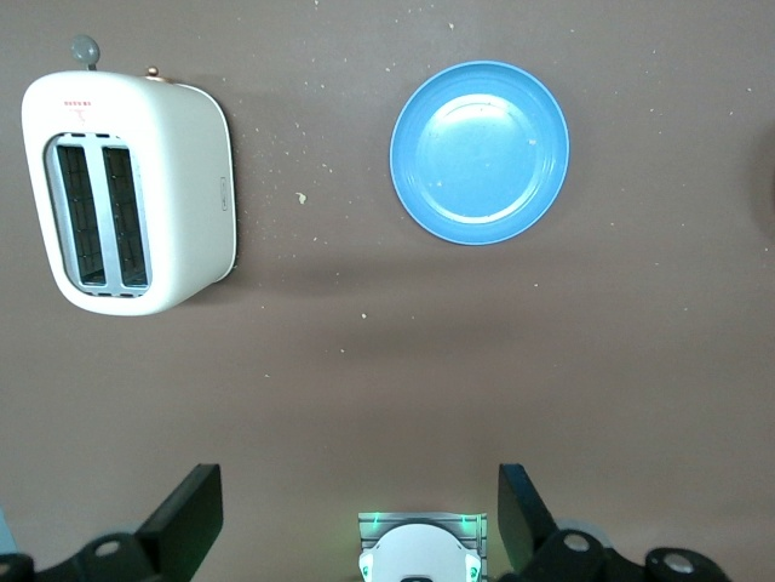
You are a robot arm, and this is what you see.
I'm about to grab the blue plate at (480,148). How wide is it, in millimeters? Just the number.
198

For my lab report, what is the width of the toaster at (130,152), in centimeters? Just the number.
19.3

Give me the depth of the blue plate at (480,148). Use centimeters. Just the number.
53.5

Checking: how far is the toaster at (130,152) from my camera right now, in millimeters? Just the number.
409

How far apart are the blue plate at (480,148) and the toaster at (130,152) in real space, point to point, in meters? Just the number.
0.357

